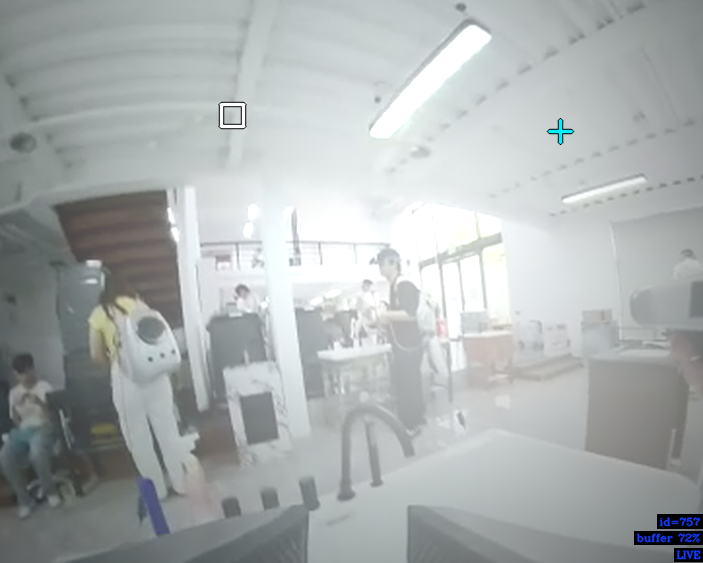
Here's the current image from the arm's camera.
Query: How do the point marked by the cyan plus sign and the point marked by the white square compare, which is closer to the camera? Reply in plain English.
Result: Checking the point marked by the cyan plus sign against the point marked by the white square, the one with less depth is the point marked by the white square.
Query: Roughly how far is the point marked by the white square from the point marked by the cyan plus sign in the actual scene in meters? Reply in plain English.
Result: Straight-line distance, the point marked by the white square to the point marked by the cyan plus sign: 3.23 m.
